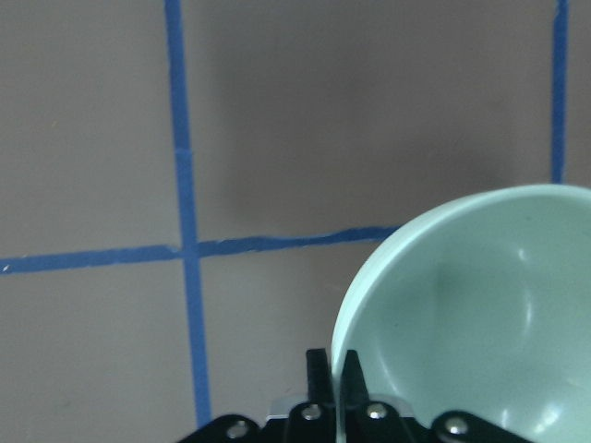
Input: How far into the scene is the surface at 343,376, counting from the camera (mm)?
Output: approx. 137 millimetres
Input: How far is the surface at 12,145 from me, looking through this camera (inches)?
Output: approx. 10 inches
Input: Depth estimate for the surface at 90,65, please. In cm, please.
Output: approx. 25 centimetres
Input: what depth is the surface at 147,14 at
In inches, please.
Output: approx. 10 inches
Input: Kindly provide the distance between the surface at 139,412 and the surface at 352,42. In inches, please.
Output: approx. 11 inches
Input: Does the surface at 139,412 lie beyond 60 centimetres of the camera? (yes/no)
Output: no
